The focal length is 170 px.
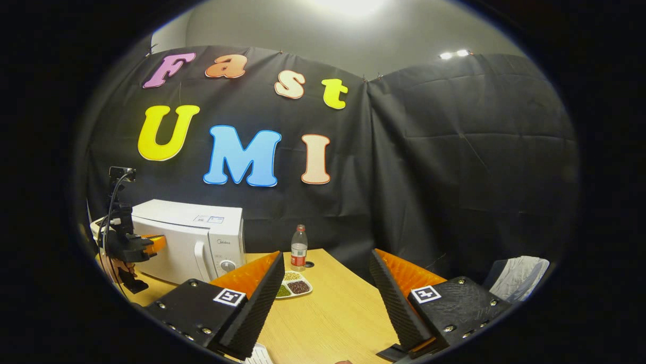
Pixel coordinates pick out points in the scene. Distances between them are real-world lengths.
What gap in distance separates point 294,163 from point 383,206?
0.54 metres

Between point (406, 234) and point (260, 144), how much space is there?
889 millimetres

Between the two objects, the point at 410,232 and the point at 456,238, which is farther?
the point at 410,232

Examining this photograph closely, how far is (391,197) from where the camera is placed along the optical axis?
85.3cm

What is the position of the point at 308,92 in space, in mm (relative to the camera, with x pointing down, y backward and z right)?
(-576, -851, -84)

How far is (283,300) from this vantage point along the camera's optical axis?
36.3cm

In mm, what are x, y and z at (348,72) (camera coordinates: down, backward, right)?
(-906, -1002, 182)

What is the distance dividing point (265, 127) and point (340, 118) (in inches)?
17.87

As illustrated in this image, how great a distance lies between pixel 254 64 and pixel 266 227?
99.3 centimetres

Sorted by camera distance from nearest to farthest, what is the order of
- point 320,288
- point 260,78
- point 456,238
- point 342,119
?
point 320,288 < point 456,238 < point 260,78 < point 342,119

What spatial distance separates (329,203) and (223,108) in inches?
30.14

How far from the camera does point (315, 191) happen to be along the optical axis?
33.98 inches

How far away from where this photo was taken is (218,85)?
1.968 feet

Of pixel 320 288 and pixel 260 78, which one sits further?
pixel 260 78

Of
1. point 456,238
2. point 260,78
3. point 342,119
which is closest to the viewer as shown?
point 456,238

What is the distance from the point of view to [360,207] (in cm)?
93.7

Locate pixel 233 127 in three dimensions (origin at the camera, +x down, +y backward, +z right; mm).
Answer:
(-278, -665, -407)

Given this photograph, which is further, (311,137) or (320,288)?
(311,137)

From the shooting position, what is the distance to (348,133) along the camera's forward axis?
951mm

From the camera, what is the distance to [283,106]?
0.79 meters

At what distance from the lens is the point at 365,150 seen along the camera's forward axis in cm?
96.6

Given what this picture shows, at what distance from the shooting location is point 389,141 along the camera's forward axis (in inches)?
36.01

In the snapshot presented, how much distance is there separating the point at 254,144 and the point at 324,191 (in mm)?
439
